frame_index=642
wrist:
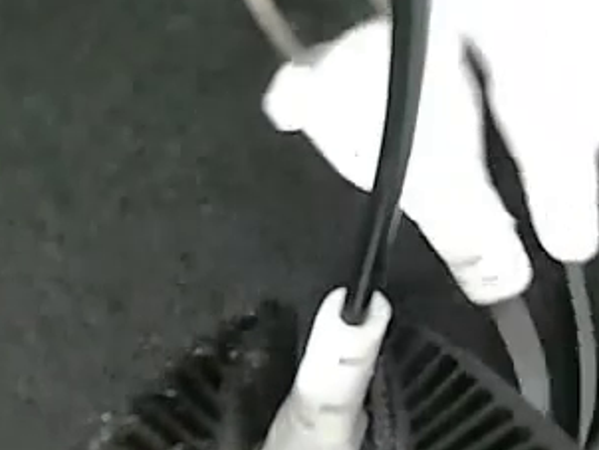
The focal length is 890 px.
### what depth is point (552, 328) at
around 0.125 m

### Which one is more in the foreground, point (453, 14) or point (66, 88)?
point (453, 14)

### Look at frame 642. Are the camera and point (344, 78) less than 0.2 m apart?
yes

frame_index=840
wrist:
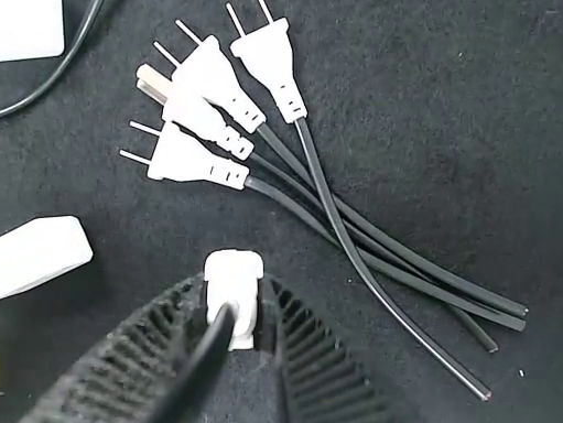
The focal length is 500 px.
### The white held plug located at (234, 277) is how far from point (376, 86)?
around 0.113 m

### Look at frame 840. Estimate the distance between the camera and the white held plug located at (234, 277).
around 0.127 m

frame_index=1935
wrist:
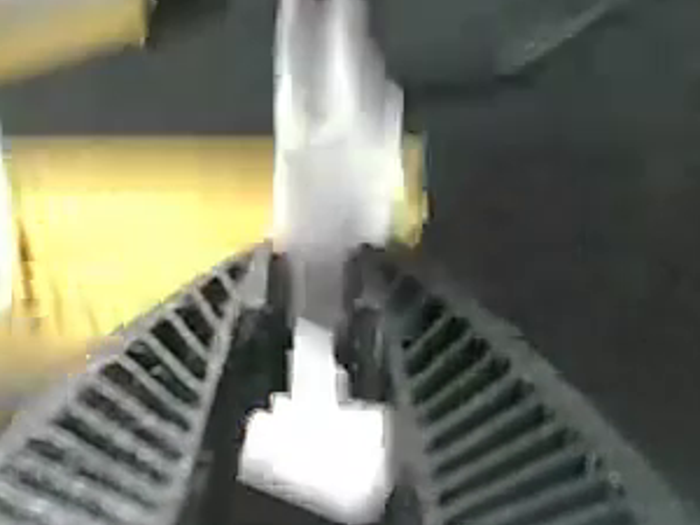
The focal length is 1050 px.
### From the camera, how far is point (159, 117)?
around 0.258 m

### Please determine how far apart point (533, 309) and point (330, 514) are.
around 0.060 m

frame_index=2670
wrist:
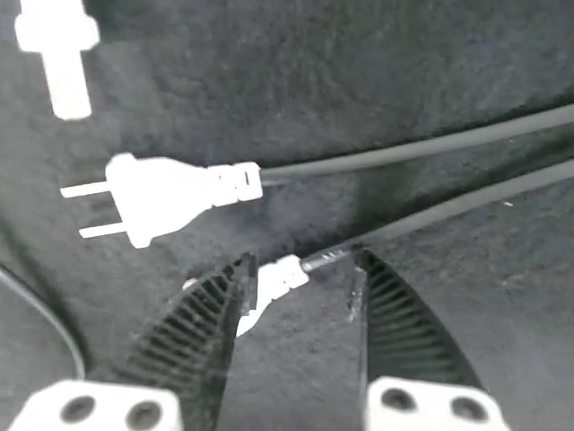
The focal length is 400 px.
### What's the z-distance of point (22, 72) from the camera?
around 0.102 m

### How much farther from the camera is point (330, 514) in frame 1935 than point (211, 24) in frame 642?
0.116 m

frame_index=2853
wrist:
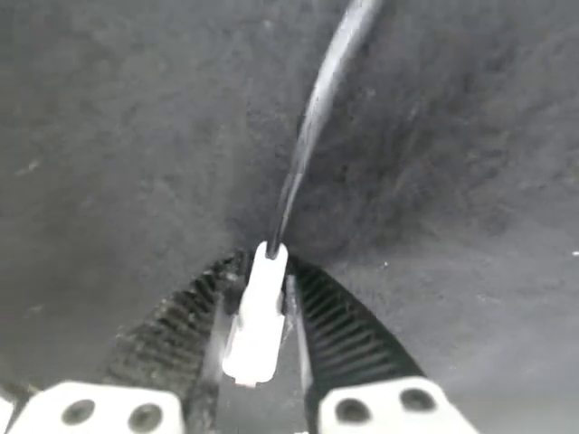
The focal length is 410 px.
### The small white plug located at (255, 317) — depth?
around 0.115 m

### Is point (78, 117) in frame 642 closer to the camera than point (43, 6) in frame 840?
yes

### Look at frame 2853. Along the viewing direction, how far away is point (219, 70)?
around 0.080 m

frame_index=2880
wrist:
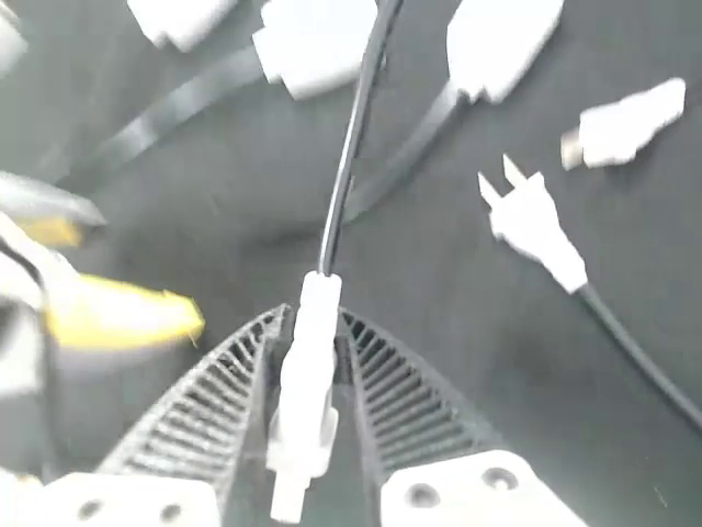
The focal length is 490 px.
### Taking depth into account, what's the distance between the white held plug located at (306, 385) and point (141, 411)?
around 0.134 m

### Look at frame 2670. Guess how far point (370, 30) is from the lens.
around 0.101 m

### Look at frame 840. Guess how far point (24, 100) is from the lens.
around 0.205 m

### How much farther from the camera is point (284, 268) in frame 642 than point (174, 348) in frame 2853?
0.040 m

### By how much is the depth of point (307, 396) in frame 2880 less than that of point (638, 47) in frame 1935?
0.119 m

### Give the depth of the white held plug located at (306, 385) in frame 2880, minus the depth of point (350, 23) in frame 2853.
0.037 m

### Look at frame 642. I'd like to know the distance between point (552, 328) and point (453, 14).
around 0.050 m

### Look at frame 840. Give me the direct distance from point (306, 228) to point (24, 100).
around 0.127 m

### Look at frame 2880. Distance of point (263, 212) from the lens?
around 0.223 m

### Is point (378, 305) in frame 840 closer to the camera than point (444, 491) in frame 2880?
no

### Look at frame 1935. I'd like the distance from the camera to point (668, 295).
around 0.218 m

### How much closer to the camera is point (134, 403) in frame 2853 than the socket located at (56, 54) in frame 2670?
0.020 m

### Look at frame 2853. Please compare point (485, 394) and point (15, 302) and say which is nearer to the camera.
point (15, 302)

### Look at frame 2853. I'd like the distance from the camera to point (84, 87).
around 0.081 m

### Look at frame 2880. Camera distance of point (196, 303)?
around 0.218 m

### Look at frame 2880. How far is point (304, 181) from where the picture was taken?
around 0.222 m

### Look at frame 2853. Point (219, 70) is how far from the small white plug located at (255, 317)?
around 0.067 m

